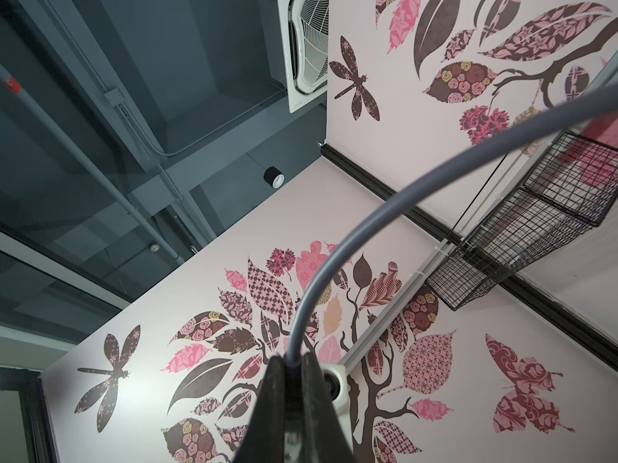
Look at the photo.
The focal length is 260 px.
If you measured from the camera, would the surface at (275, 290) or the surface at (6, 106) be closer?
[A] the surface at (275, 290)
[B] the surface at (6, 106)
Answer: [A] the surface at (275, 290)
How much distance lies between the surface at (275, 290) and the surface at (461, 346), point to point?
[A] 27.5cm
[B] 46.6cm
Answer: [B] 46.6cm
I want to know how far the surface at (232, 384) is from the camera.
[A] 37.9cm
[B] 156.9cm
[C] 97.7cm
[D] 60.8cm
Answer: [D] 60.8cm
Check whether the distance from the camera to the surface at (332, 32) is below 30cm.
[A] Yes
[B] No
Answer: [B] No
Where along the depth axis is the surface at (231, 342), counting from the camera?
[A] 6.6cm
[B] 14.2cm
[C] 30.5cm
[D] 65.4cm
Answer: [D] 65.4cm
